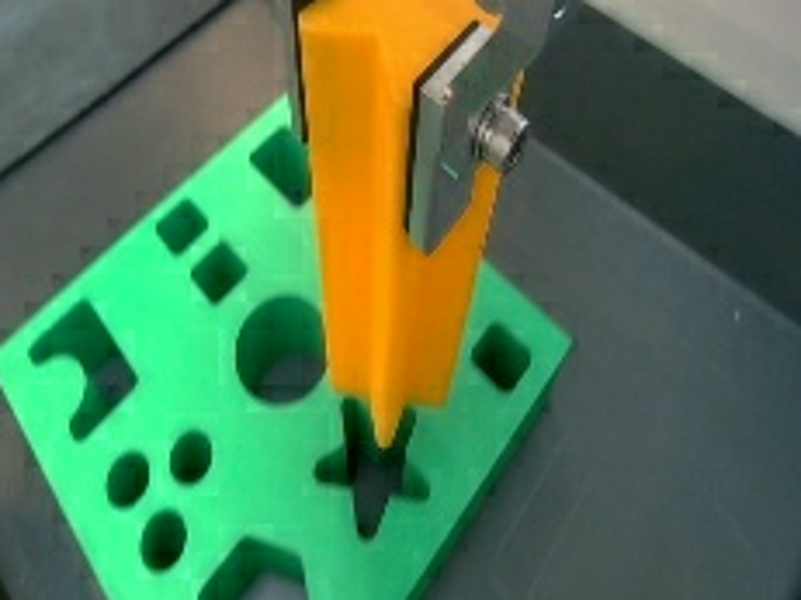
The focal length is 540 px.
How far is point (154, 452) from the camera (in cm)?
27.1
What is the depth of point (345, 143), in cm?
14.0
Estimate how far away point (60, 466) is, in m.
0.269
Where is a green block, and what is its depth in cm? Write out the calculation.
Location: (147, 397)
Edge pixels: (73, 284), (430, 570)
Span in the image = √((430 − 73)² + (570 − 284)²) = 457 px
Actual span ≈ 23.4 cm
Distance = focal length × actual span / span in the image = 540 × 23.4 / 457 = 27.6 cm
